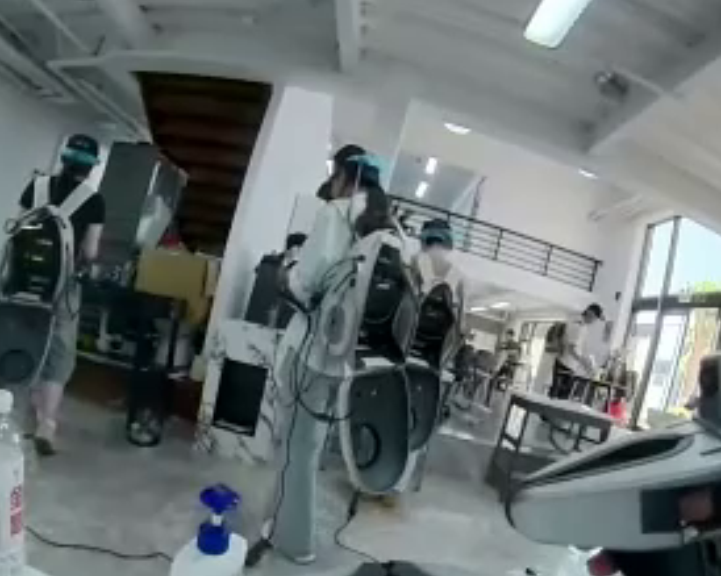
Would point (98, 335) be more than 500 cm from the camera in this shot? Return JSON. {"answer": false}
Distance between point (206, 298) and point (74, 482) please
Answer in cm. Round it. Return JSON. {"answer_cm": 159}
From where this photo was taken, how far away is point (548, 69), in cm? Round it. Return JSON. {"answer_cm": 239}
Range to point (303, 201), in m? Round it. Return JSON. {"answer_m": 4.37}
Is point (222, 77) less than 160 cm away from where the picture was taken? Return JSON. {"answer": false}
